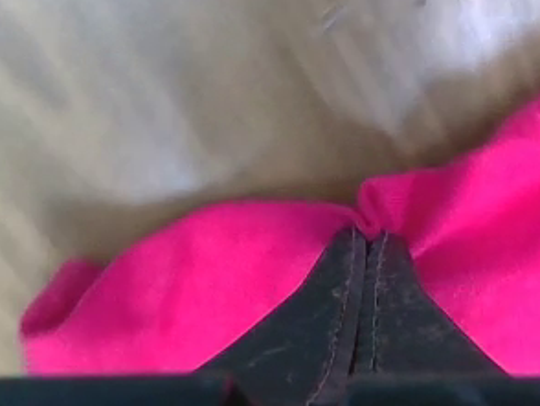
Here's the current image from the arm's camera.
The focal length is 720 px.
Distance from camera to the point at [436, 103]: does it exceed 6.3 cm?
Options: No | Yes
Yes
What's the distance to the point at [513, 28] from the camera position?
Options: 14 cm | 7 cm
14 cm
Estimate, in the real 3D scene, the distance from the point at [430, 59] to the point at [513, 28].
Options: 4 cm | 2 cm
2 cm
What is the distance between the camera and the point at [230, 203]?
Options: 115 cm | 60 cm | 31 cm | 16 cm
16 cm
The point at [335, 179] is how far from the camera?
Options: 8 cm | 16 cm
16 cm
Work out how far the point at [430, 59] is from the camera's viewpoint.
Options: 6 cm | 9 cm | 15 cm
15 cm
